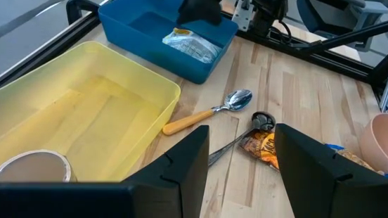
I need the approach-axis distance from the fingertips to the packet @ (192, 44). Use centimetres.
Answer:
Approx. 37.7 cm.
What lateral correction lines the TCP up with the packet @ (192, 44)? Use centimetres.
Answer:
It comes to 7.1 cm left.
